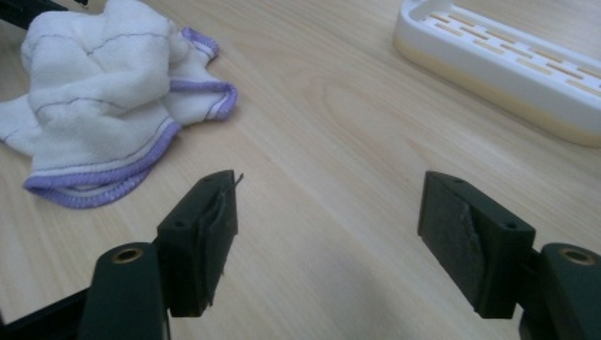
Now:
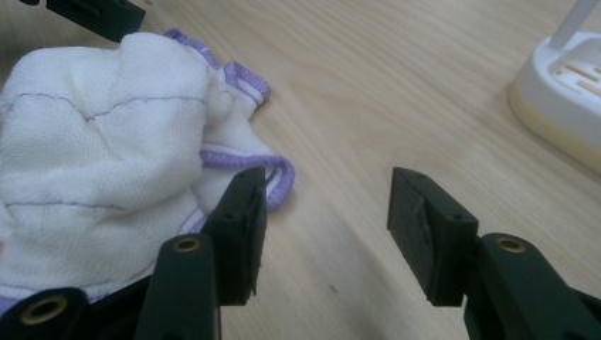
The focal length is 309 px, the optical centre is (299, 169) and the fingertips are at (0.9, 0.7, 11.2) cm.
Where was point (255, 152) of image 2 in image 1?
[208, 80]
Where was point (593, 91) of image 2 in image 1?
[446, 29]
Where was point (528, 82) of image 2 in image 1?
[400, 26]
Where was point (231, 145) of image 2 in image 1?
[190, 77]
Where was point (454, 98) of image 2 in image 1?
[354, 43]
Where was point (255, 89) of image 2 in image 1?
[207, 47]
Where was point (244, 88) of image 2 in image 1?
[198, 46]
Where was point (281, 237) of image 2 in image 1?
[232, 136]
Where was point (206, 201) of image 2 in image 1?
[175, 114]
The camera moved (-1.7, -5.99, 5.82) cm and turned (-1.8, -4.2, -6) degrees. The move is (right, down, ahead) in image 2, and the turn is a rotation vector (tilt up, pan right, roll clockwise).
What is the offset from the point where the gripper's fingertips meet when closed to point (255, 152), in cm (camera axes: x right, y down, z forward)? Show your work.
Match in image 1: (208, 80)
Lens distortion: small
With the camera's turn undone = (208, 80) rotated by (1.8, 4.2, 6) degrees = (241, 63)
Disparity in y = 63 - 152 = -89 px
Pixels from centre = 63 - 169 = -106 px
Depth = (focal length * move down - pixels from centre * move ahead) / disparity = (309 * (-5.99) - (-106) * 5.82) / (-89) = (-1850.91 - (-616.92)) / (-89) = -1233.99 / (-89) = 13.9 cm
Right of the camera = (x - centre x) * depth / focal length = (255 - 299) * 13.9 / 309 = -2.0 cm
Down from the camera = (y - centre y) * depth / focal length = (152 - 169) * 13.9 / 309 = -0.8 cm
From the fingertips = (right, down, depth) - fingertips = (-2.0, -0.8, 13.9) - (0.9, 0.7, 11.2) = (-2.9, -1.5, 2.7) cm
Would the fingertips close on that exact spot? no
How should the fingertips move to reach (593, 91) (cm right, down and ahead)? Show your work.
Match in image 1: (446, 29)
Lens distortion: small
With the camera's turn undone = (446, 29) rotated by (1.8, 4.2, 6) degrees = (493, 29)
Disparity in x = 493 - 593 = -100 px
Pixels from centre = 493 - 299 = 194 px
Depth = (focal length * move right - pixels from centre * move ahead) / disparity = (309 * (-1.7) - 194 * 5.82) / (-100) = (-525.3 - 1129.08) / (-100) = -1654.38 / (-100) = 16.5 cm
Right of the camera: about 15.8 cm
Down from the camera: about -4.3 cm
From the fingertips = (right, down, depth) - fingertips = (15.8, -4.3, 16.5) - (0.9, 0.7, 11.2) = (14.9, -5.0, 5.3) cm
Would the fingertips close on that exact spot? no
